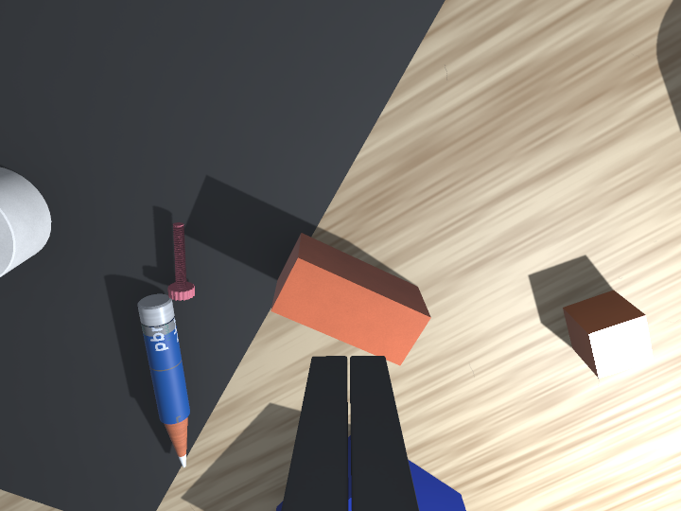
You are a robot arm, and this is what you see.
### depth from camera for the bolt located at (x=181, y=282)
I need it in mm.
about 271 mm

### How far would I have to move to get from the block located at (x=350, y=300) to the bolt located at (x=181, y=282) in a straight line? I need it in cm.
about 9.7 cm

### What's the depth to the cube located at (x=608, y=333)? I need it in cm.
about 26.6 cm

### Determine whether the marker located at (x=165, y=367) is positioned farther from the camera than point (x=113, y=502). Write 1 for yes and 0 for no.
0

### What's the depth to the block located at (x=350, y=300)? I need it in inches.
about 9.7 in

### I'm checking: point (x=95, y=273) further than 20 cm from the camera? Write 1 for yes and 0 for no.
1

